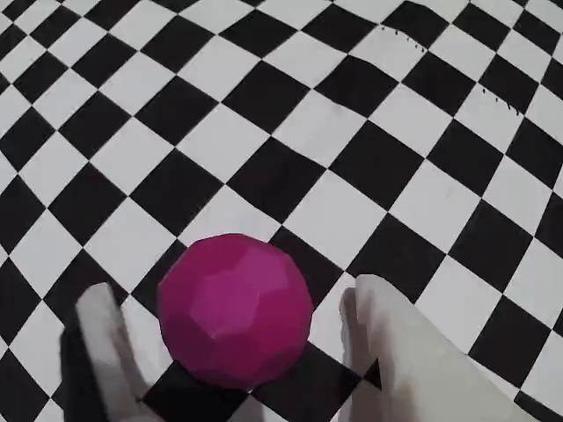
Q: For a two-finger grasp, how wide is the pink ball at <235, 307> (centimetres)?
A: Approx. 3.2 cm
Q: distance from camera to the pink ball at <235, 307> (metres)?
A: Approx. 0.087 m
